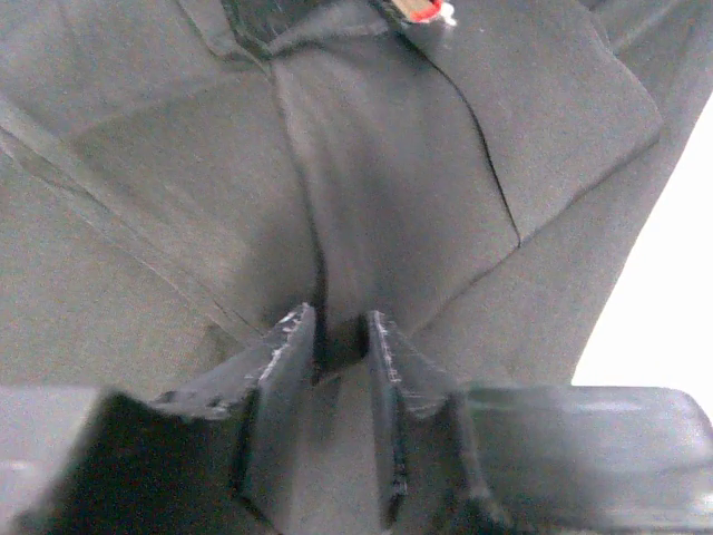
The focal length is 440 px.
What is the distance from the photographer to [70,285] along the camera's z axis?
0.517 ft

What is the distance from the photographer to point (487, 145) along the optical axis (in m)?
0.173

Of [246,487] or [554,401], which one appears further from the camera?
[246,487]

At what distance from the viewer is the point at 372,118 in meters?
0.169

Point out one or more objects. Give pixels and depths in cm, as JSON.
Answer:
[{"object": "black fabric", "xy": [391, 145], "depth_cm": 17.0}]

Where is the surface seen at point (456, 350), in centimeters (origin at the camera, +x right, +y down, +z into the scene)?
(3.9, 3.1, 17.1)

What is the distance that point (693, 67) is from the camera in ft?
0.630

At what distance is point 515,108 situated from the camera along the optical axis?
175mm

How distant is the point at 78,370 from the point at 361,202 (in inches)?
4.72

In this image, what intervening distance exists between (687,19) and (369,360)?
205 mm

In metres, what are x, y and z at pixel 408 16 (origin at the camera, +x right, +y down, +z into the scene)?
(0.020, -0.096, 0.164)

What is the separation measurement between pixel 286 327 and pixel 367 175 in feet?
0.239

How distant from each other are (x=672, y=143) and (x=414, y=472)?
0.205m

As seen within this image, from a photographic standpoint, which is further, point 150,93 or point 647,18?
point 647,18

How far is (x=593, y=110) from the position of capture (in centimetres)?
17.7

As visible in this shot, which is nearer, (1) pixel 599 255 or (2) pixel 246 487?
(2) pixel 246 487

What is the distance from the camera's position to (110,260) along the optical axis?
0.160 meters

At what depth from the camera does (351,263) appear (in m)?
0.164
